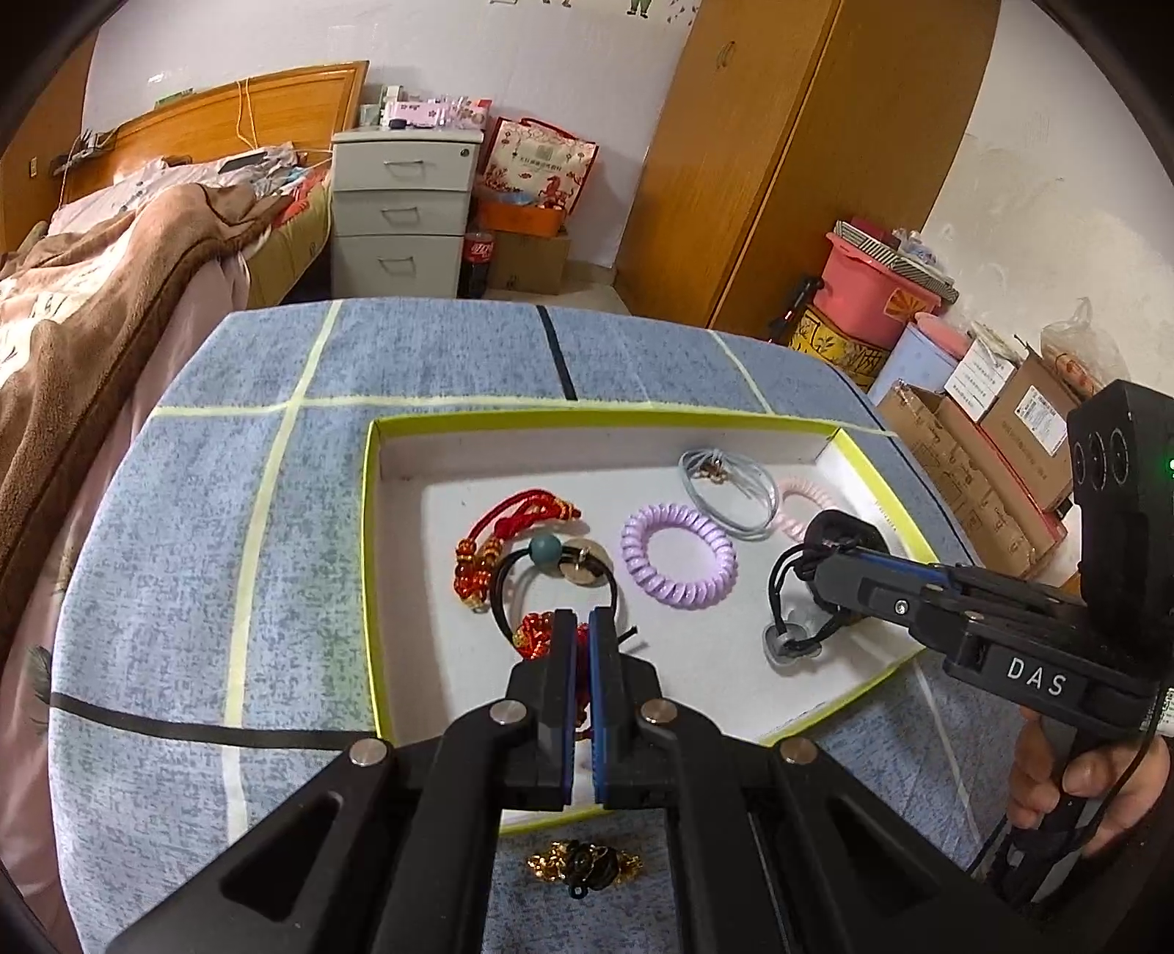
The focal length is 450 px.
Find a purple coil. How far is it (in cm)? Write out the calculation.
Location: (698, 594)
Edges: (626, 522), (730, 589)
Size in the image = sqrt((730 - 626)**2 + (589 - 522)**2) = 124 px
Actual size ~ 5.4 cm
Distance from the camera = focal length * actual size / size in the image = 450 * 5.4 / 124 = 19.6 cm
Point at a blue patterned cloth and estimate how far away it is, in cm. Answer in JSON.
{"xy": [250, 452], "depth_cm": 17.3}
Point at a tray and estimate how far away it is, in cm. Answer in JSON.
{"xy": [438, 657], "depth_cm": 14.2}
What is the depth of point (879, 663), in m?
0.182
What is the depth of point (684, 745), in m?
0.069
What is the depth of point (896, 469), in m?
0.317
